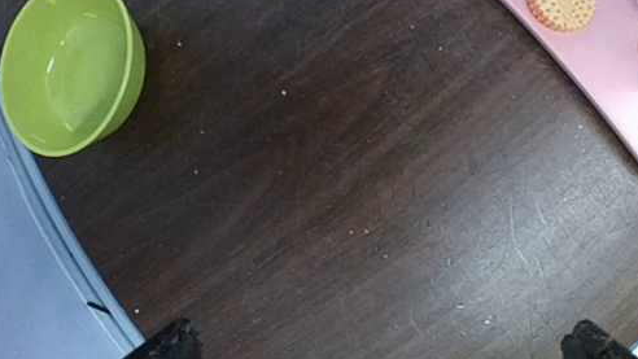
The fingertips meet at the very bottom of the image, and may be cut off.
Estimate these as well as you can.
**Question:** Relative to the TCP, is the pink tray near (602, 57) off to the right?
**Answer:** Yep.

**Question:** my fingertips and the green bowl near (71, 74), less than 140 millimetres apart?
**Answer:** Nope.

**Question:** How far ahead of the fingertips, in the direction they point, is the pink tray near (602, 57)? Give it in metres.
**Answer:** 0.205

